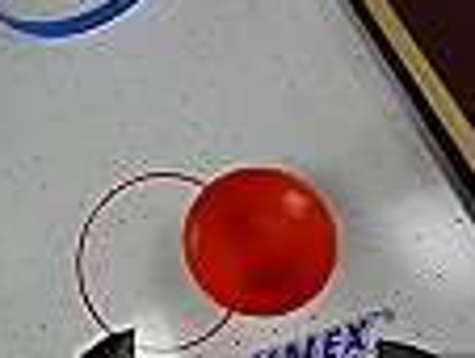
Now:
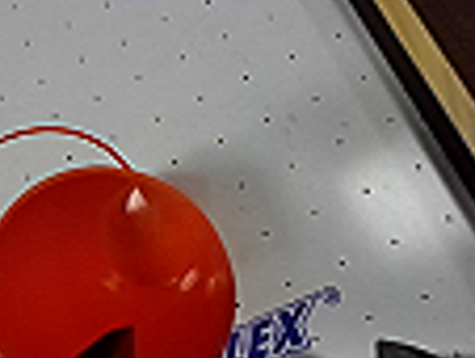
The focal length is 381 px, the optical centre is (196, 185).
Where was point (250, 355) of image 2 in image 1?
[324, 356]
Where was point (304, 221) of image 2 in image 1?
[368, 256]
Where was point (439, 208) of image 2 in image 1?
out of view
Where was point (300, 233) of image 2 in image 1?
[364, 266]
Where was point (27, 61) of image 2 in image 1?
[153, 122]
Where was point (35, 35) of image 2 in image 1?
[160, 104]
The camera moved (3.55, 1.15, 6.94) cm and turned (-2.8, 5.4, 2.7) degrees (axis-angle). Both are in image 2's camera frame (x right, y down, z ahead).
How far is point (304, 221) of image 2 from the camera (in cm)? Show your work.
In image 1: (368, 256)
Lens distortion: small
With the camera's turn undone = (368, 256) rotated by (2.8, -5.4, -2.7) degrees = (328, 228)
Parallax in x = 328 − 304 = 24 px
Pixels from centre = 328 − 196 = 132 px
Depth = (focal length × move right − pixels from centre × move ahead) ÷ parallax = (381 × 3.55 − 132 × 6.94) ÷ 24 = (1352.55 − 916.08) ÷ 24 = 436.47 ÷ 24 = 18.2 cm
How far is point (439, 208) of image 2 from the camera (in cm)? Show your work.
In image 1: out of view, so can't triangulate
Depth by eye ≈ 17.6 cm
